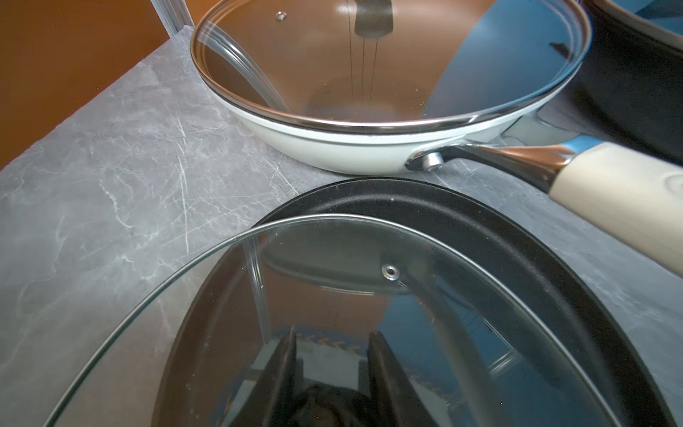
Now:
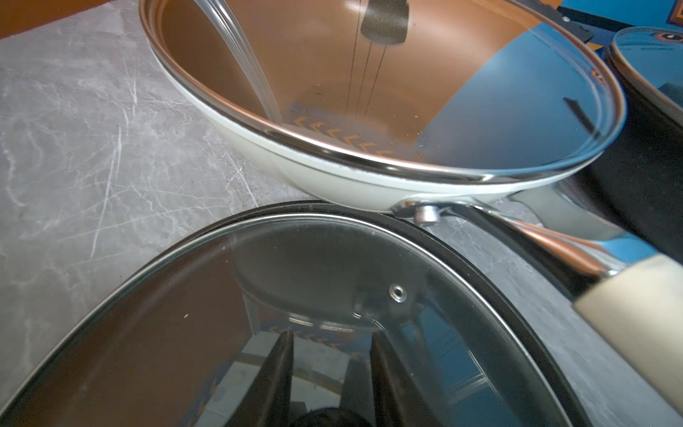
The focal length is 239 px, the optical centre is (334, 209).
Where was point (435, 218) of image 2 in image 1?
[439, 161]
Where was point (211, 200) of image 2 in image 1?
[261, 196]
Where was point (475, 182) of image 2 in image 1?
[464, 124]
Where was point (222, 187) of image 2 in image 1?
[266, 185]
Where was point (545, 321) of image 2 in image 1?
[559, 236]
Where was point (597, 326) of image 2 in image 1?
[566, 203]
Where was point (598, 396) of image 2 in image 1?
[613, 285]
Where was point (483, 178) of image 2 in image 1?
[471, 119]
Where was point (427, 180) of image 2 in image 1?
[425, 131]
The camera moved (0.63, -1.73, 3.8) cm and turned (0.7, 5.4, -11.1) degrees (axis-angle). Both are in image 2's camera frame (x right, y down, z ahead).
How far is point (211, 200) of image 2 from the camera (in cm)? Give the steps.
In image 1: (261, 196)
Lens distortion: small
Without the rotation = (261, 196) rotated by (-0.7, -5.4, 11.1) degrees = (240, 182)
Parallax in x = 240 − 211 = 29 px
Pixels from centre = 240 − 334 = -94 px
Depth = (focal length × move right − pixels from centre × move ahead) / parallax = (239 × 0.63 − (-94) × 3.8) / 29 = (150.57 − (-357.2)) / 29 = 507.77 / 29 = 17.5 cm
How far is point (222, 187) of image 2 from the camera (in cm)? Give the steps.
In image 1: (266, 185)
Lens distortion: small
Without the rotation = (266, 185) rotated by (-0.7, -5.4, 11.1) degrees = (247, 172)
Parallax in x = 247 − 222 = 25 px
Pixels from centre = 247 − 334 = -87 px
Depth = (focal length × move right − pixels from centre × move ahead) / parallax = (239 × 0.63 − (-87) × 3.8) / 25 = (150.57 − (-330.6)) / 25 = 481.17 / 25 = 19.2 cm
